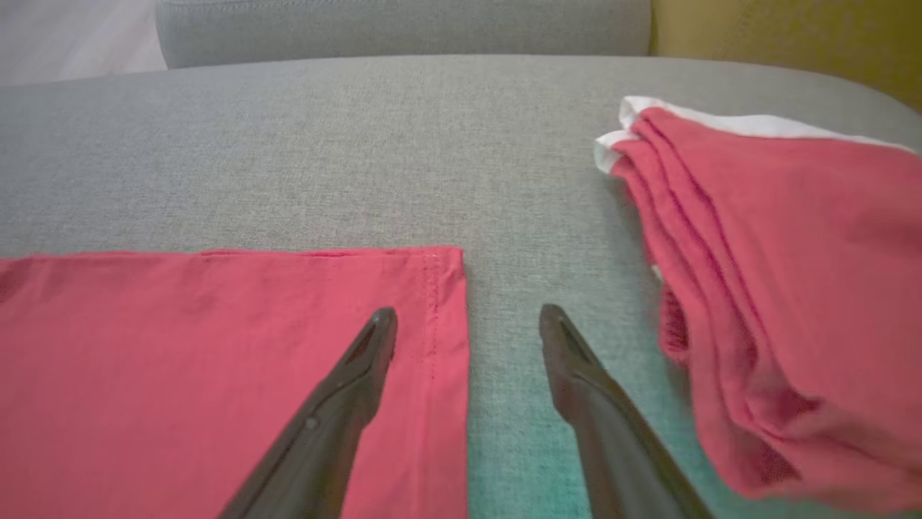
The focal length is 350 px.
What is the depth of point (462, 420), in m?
0.119
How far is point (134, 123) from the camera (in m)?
0.198
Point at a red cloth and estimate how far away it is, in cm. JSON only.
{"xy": [782, 217], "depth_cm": 10.7}
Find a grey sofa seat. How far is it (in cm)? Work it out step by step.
Pixel: (216, 31)
Edge pixels: (158, 34), (649, 34)
Span in the image = 649 − 158 = 491 px
Physical span ≈ 52.9 cm
Distance = focal length × physical span / span in the image = 350 × 52.9 / 491 = 37.7 cm
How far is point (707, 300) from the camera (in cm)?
10.0
